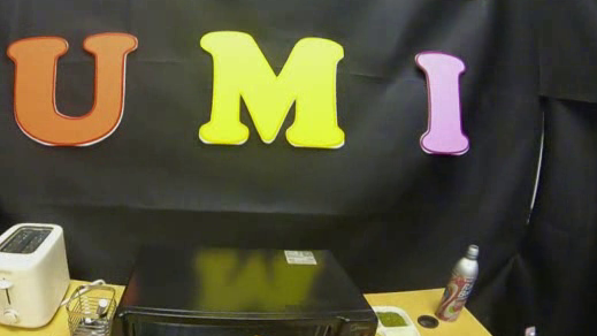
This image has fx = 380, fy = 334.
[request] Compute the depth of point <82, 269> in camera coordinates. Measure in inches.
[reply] approx. 27.9 in
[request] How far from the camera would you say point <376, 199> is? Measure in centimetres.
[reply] approx. 88.6 cm
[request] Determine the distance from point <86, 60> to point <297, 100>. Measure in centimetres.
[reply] approx. 47.5 cm
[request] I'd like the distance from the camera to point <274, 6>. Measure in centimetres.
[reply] approx. 77.1 cm
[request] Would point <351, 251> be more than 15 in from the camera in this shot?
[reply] yep
